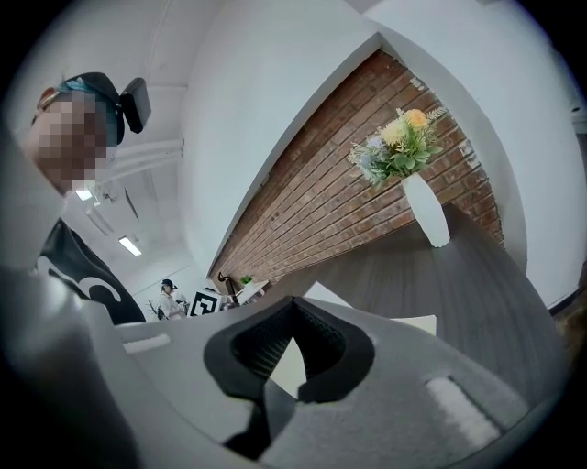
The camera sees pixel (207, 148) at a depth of 103cm.
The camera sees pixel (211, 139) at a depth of 94cm.
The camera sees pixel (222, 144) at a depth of 87cm.
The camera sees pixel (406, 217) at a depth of 51cm.
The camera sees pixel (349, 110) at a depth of 47cm.
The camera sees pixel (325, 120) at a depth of 55cm.
